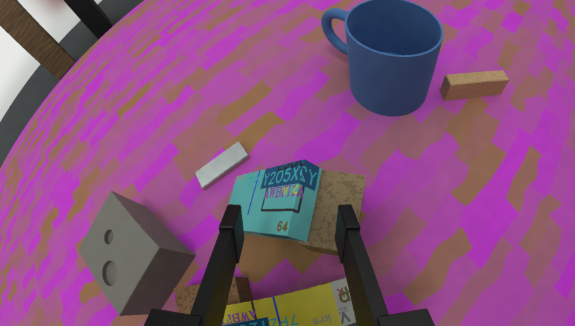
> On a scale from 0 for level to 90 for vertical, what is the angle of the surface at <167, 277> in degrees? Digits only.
90
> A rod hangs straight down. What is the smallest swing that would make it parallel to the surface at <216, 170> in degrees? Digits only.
90
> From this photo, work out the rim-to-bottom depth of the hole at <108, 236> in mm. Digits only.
5
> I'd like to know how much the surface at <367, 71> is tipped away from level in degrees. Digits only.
90
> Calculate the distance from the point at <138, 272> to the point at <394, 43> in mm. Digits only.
298
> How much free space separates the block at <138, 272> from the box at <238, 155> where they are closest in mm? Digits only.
51
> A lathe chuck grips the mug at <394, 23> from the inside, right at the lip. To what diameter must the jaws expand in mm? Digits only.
74
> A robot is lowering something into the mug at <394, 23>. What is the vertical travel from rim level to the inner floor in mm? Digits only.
65
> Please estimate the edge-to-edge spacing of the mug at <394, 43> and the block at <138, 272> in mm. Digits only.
198
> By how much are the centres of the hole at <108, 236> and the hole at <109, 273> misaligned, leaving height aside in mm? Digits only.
31
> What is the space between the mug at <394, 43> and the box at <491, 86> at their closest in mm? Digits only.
12
